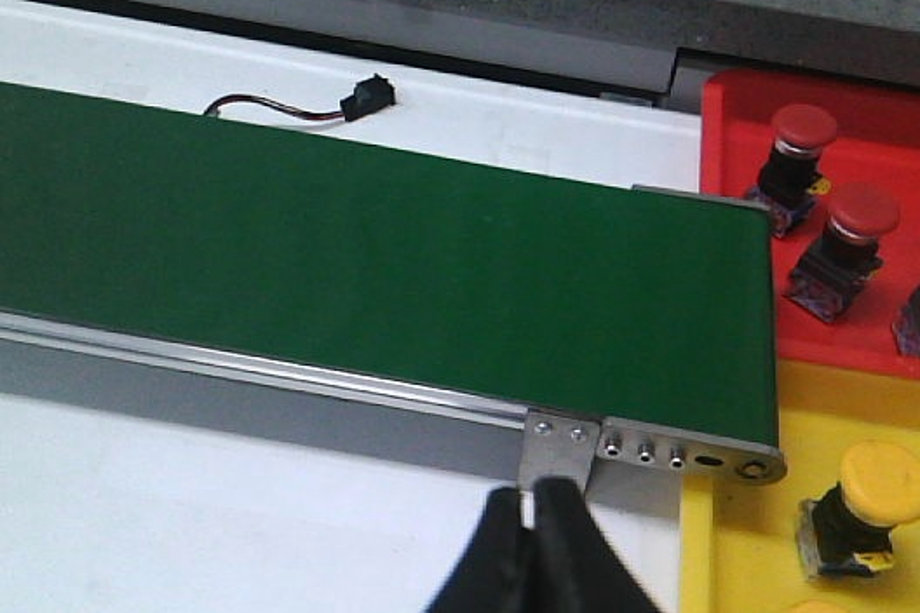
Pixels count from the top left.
Query: Where along the depth axis is the red button near (802, 126), counting from the camera, in cm?
Result: 50 cm
Query: What would you say the width of the red button near (802, 126) is, in cm?
Result: 4 cm
